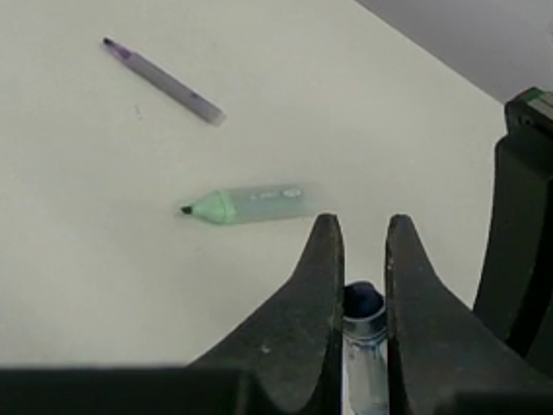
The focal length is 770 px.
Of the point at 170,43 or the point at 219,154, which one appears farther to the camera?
the point at 170,43

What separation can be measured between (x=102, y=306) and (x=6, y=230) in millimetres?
69

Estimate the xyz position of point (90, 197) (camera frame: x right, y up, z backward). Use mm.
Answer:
(-111, 7, -481)

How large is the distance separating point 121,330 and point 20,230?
8.2 cm

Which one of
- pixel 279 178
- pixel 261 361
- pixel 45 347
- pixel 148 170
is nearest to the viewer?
pixel 261 361

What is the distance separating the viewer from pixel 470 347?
8.5 centimetres

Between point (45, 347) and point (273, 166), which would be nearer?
point (45, 347)

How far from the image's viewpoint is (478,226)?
0.585 metres

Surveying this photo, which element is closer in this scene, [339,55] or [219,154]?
[219,154]

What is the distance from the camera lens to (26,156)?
484 mm

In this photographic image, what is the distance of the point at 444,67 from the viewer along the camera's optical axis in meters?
0.714

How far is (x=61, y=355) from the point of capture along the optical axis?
415 millimetres

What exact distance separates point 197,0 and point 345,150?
18.4 centimetres

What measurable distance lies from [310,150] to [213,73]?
98 mm

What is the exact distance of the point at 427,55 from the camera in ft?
2.346

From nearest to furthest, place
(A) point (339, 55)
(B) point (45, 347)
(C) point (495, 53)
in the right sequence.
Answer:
(B) point (45, 347), (A) point (339, 55), (C) point (495, 53)

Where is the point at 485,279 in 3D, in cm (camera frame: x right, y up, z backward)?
(5.5, -1.9, -19.9)

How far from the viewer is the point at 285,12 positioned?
67.5cm

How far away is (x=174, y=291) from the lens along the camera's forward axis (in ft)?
1.511

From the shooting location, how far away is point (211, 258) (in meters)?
0.484

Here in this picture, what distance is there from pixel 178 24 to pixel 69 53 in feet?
0.324

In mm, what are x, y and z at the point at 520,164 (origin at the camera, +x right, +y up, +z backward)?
(58, 10, -177)
